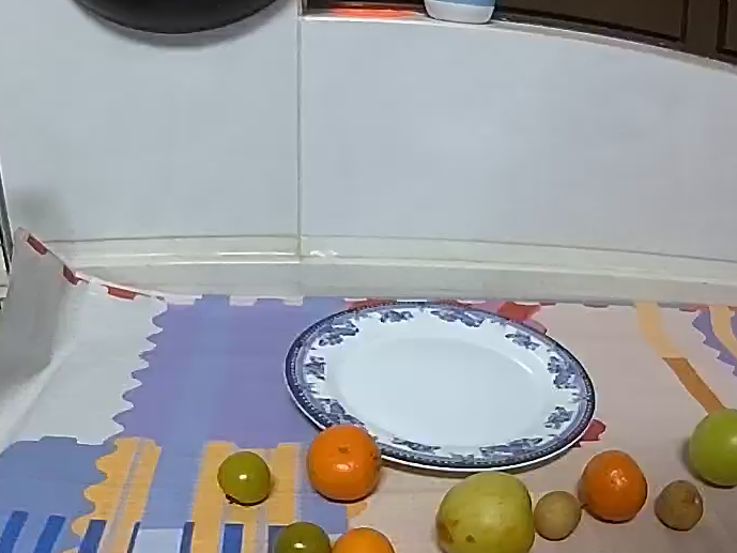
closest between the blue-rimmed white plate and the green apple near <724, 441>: The green apple.
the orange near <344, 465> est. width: 4.0 cm.
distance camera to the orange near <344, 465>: 34.6 cm.
